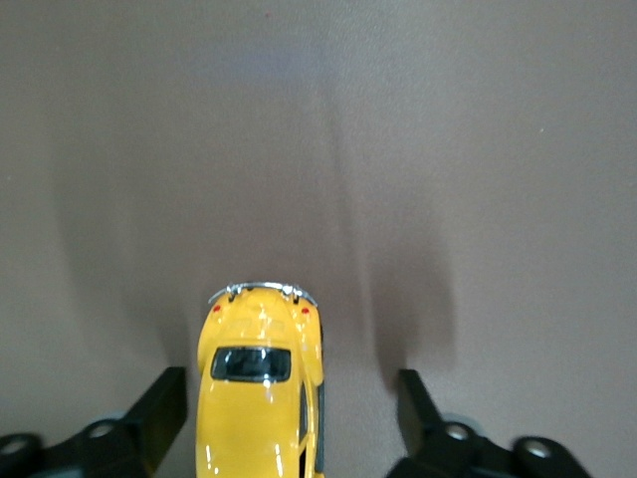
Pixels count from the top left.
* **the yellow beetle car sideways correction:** Left by 0.9 centimetres
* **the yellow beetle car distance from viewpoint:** 12.2 centimetres
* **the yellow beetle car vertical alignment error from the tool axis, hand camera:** Up by 2.9 centimetres
